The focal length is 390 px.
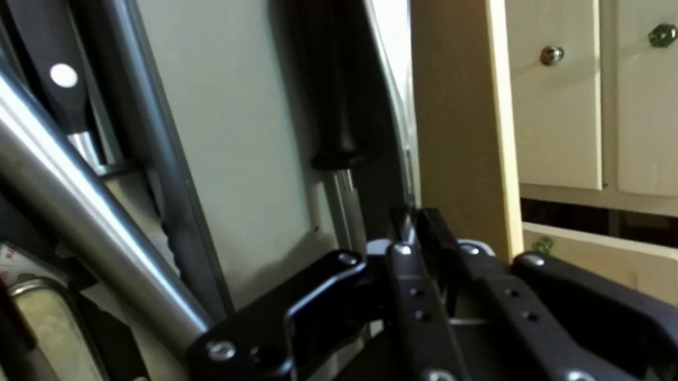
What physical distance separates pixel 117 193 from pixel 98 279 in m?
0.031

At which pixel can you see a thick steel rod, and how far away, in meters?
(101, 206), 0.130 meters

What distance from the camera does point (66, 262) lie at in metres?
0.139

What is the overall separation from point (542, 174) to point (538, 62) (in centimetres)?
19.3

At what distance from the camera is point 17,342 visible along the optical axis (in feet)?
0.425

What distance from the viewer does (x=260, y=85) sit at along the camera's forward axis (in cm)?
19.7

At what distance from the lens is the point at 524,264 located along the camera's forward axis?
0.118m

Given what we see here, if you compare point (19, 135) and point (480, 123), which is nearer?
point (19, 135)

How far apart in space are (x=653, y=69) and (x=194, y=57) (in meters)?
0.627

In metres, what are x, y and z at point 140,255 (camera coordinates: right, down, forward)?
(-0.071, 0.023, 0.137)

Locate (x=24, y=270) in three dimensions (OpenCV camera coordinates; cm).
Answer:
(-10.9, 2.7, 13.3)

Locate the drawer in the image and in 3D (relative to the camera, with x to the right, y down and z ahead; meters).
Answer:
(458, 116), at (0.056, -0.036, 0.186)

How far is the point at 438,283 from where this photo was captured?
0.436 feet

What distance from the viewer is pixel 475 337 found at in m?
0.090

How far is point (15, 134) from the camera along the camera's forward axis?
0.115 meters

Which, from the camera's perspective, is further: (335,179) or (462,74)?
(335,179)

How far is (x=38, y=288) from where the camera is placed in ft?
0.445

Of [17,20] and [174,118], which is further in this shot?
[174,118]

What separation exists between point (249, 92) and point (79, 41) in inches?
2.91
